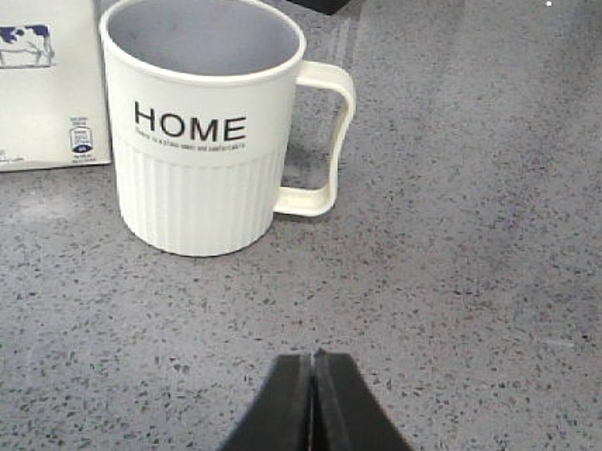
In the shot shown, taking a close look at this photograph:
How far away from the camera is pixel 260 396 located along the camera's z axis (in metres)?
0.095

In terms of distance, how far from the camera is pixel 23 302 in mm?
288

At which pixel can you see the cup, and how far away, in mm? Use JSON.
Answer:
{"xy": [206, 127], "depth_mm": 271}

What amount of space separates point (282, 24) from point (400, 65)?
21.0 centimetres

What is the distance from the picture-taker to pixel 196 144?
0.906 ft

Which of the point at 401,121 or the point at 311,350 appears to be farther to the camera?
the point at 401,121

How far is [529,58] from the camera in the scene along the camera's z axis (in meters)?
0.531

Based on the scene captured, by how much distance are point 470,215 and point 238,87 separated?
16.7 centimetres

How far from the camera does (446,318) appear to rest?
31.3 cm

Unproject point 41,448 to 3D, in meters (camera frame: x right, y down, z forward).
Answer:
(-0.089, 0.077, 0.241)

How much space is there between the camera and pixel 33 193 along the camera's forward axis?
0.340 meters

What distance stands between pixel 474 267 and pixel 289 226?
9.5 centimetres

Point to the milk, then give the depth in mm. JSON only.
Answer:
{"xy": [3, 51], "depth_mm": 305}

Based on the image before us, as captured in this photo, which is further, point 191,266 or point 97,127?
point 97,127

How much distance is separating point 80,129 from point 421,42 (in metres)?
0.285

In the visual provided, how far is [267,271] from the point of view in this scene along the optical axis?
32.1 cm

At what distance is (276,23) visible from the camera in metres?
0.306

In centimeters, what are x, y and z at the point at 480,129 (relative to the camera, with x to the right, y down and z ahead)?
(11.5, -6.1, 44.4)
